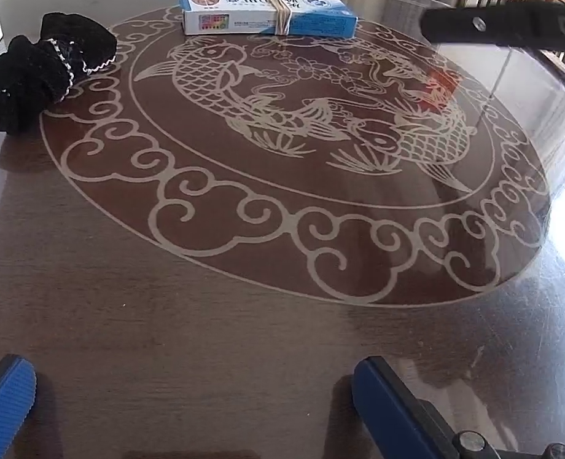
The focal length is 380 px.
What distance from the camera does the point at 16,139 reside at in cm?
16.1

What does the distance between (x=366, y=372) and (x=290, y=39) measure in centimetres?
26.0

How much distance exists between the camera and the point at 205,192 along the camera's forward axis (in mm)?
158

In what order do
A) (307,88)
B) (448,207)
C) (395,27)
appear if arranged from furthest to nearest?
1. (395,27)
2. (307,88)
3. (448,207)

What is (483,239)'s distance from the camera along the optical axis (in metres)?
0.18

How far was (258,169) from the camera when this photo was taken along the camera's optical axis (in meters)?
0.17

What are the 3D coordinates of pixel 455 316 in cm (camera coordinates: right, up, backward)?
(7.4, -3.4, -14.5)

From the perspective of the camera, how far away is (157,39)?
0.25m

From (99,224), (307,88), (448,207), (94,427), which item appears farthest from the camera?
(307,88)

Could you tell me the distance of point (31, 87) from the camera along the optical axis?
0.15 metres

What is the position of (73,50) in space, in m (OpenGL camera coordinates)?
(-0.108, 0.102, -0.168)

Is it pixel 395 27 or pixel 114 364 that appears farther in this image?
pixel 395 27

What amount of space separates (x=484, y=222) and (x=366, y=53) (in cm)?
18.0

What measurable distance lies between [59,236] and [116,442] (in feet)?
0.27

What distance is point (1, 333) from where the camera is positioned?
3.98 inches

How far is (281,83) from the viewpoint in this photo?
0.750 feet

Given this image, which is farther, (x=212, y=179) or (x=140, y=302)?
(x=212, y=179)

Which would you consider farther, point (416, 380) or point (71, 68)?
point (71, 68)

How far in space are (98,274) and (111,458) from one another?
2.59 inches

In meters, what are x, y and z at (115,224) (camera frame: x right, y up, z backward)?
(-0.066, 0.002, -0.139)

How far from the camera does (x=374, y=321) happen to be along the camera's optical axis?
136mm

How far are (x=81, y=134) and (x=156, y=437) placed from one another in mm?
150

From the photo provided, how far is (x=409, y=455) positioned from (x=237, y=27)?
0.945 feet
